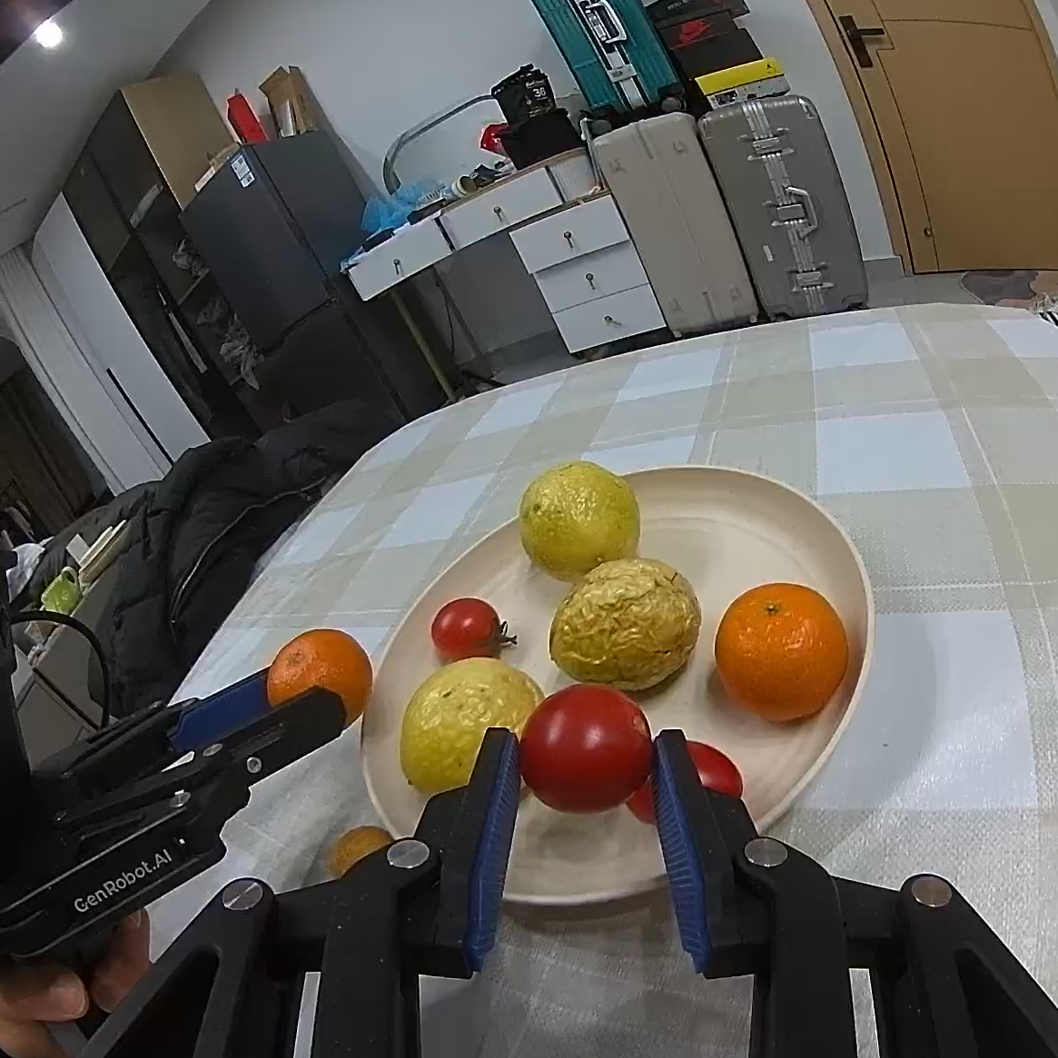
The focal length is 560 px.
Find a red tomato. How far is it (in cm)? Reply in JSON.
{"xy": [587, 746], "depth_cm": 11.5}
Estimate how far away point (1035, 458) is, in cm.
19.8
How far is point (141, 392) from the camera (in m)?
2.41
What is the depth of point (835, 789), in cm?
14.9
